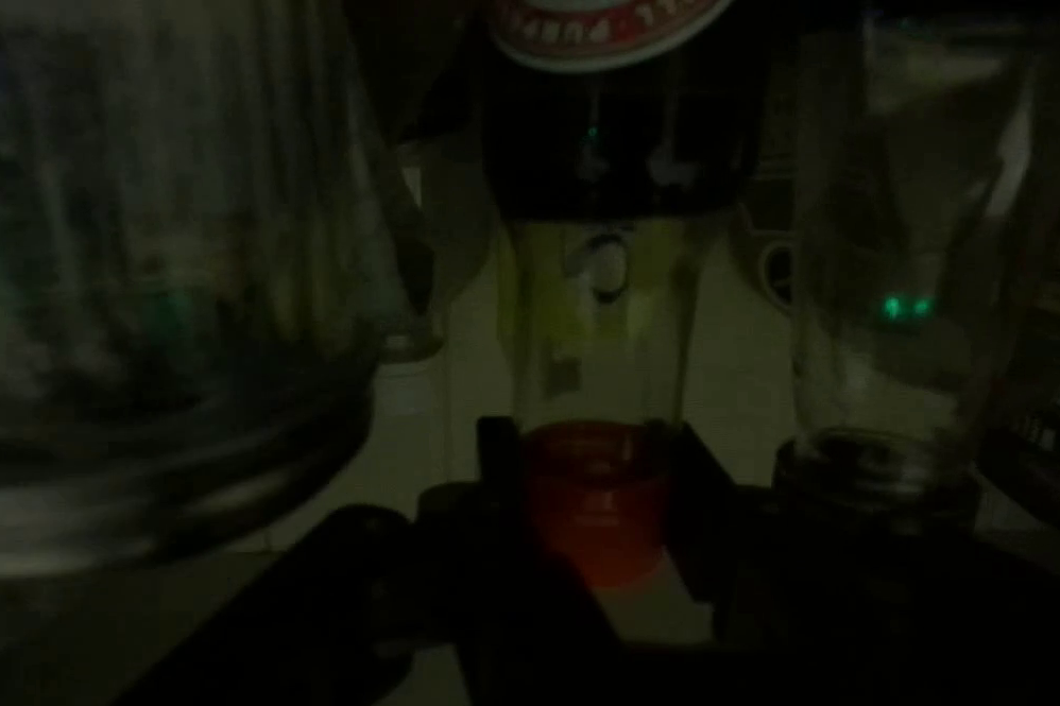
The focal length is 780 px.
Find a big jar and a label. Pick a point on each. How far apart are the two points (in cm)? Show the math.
Big jar: pixel (69, 288), depth ≈ 7.6 cm
Label: pixel (608, 36), depth ≈ 11.3 cm
Offset across the image ≈ 7.3 cm
Depth offset = 11.3 - 7.6 = 3.7 cm
Straight-line distance = sqrt(offset across the image^2 + depth offset^2) = sqrt(7.3^2 + 3.7^2) = 8.2 cm
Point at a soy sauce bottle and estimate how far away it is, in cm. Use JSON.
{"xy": [610, 265], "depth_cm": 13.0}
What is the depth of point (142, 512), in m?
0.081
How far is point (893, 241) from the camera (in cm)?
14.2
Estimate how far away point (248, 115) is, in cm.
8.5
